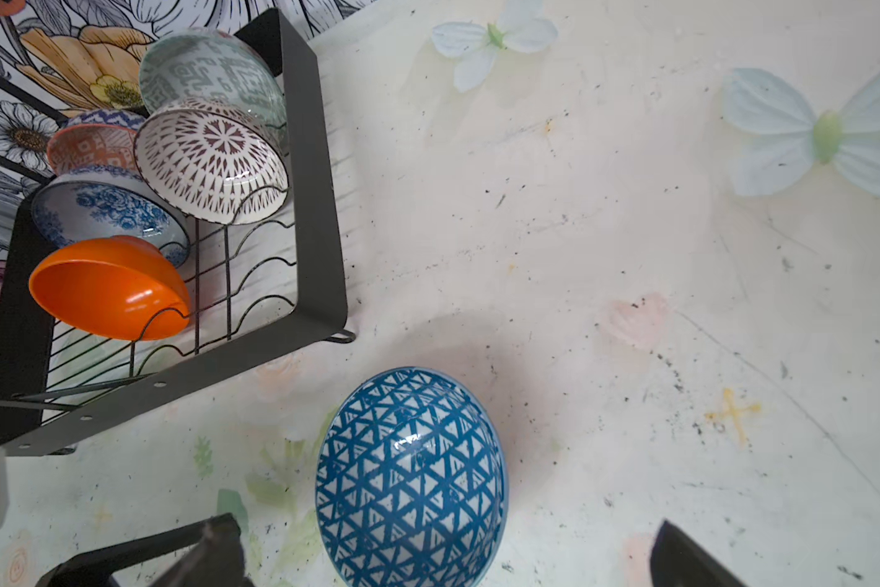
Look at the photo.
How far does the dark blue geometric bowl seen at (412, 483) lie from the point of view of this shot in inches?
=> The depth is 10.8 in.
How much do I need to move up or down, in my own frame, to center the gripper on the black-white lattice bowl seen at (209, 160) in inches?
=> Around 1.1 in up, I think.
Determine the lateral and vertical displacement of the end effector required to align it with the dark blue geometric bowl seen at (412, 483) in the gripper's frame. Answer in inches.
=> It's 0.9 in to the left and 5.2 in down in the gripper's frame.
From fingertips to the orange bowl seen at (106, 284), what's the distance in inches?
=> It's 16.2 in.
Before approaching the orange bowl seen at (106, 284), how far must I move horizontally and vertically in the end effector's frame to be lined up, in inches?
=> The alignment correction needed for the orange bowl seen at (106, 284) in the end effector's frame is 11.9 in to the left and 2.4 in down.
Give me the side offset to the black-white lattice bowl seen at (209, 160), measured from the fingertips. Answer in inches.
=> Maybe 8.7 in to the left.
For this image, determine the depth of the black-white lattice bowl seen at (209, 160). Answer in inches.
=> Around 15.2 in.
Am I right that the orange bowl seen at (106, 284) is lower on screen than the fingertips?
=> No.
